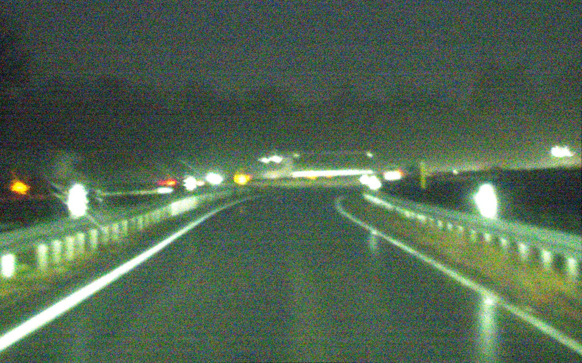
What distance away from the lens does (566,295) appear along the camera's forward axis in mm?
12833

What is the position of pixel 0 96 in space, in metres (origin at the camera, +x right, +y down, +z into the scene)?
(-7.24, -2.02, 26.07)

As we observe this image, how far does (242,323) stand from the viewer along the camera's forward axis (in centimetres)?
1104

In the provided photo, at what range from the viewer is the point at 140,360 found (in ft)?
28.1

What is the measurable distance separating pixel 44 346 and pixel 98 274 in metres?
6.60

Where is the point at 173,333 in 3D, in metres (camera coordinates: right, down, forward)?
(-1.13, 1.51, 10.12)

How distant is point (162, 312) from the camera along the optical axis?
38.6 ft

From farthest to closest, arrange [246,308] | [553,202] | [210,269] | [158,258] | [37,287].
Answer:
[553,202] > [158,258] > [210,269] > [37,287] > [246,308]

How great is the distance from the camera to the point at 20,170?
77.0 m

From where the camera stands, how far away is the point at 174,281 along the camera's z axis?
1474 cm

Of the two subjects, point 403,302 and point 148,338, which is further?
point 403,302

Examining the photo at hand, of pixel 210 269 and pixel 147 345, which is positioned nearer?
pixel 147 345

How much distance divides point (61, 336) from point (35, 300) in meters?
2.88

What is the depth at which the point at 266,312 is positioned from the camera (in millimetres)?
11505

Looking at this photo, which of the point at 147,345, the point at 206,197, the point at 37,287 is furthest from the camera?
the point at 206,197

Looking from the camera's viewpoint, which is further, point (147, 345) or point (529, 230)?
point (529, 230)

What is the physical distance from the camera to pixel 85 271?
1639 centimetres

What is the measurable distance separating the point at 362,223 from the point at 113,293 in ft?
65.8

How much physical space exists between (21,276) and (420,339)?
6.86 meters

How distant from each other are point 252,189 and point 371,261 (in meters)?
43.9

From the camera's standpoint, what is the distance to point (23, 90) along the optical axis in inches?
1099

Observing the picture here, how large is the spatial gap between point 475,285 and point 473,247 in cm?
298

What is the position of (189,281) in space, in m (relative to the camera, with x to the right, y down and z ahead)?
(-1.42, 1.48, 14.88)
